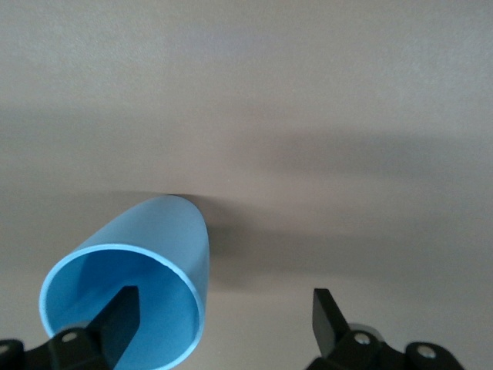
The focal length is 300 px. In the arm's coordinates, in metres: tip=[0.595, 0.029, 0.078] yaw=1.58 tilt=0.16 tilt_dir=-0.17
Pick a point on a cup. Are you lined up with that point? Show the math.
Cup: pixel (153, 239)
Spot straight below the gripper: (236, 232)
Gap right in the picture ≈ -0.036 m
Gap up in the picture ≈ 0.037 m (measured in the arm's xy plane; from this camera angle, the point appears below the landing spot)
Picture right, in the arm's axes = (cos(yaw), sin(yaw)) = (cos(1.58), sin(1.58)) = (-0.009, 1.000)
Picture up, in the arm's axes = (-sin(yaw), cos(yaw)) = (-1.000, -0.009)
Move = gap right * picture right + gap up * picture up = -0.036 * (-0.009, 1.000) + 0.037 * (-1.000, -0.009) = (-0.037, -0.036) m
New position = tip + move = (0.595, 0.029) + (-0.037, -0.036) = (0.558, -0.007) m
Distance to move = sqrt((-0.037)^2 + (-0.036)^2) = 0.052 m
Lined up (within 0.02 m)? 0.052 >= 0.02, so no
